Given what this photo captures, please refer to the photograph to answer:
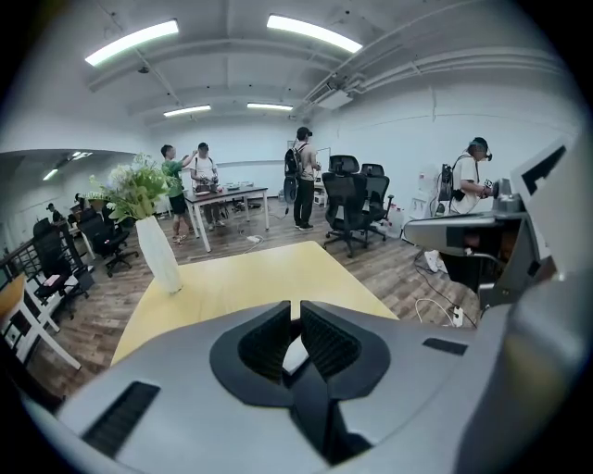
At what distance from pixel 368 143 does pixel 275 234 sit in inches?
120.43

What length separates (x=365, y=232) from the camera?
228.5cm

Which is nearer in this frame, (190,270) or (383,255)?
(190,270)

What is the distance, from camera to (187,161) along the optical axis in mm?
1850

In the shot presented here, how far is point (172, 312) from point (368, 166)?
2.280 m

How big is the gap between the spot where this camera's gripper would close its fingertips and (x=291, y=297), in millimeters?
219

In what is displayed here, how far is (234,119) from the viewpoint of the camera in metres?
3.840

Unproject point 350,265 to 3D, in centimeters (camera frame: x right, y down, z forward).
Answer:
(67.3, 36.1, 159.5)

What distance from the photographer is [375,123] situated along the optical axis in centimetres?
240.8

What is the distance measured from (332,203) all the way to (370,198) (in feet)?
2.412

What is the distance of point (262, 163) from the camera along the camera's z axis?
16.465 ft

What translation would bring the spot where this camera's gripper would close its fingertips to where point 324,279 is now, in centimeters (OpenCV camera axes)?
(7.3, 6.4, 25.1)

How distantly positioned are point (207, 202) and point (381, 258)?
2.456 meters

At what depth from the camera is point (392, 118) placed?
6.616 feet

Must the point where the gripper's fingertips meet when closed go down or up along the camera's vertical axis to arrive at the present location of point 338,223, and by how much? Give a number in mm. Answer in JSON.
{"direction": "up", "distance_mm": 199}

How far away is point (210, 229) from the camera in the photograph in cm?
262.8

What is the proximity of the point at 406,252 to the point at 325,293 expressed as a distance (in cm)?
222.5

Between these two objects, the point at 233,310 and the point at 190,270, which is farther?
the point at 190,270

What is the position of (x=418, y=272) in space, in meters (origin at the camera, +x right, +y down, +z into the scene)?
(1.540, 0.467, 1.380)

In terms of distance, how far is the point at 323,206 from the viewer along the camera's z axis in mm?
4285

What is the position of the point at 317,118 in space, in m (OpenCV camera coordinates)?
(0.849, -4.360, 4.310)

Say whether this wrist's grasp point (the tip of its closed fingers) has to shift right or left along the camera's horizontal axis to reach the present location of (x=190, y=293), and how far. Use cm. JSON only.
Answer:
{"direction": "left", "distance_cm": 28.7}

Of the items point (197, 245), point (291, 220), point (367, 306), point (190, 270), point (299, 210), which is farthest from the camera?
point (291, 220)

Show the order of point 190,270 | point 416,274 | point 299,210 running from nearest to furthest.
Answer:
point 190,270 → point 416,274 → point 299,210

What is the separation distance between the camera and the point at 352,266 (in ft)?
5.203

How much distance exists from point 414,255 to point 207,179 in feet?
11.988

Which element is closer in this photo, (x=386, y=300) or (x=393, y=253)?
(x=386, y=300)
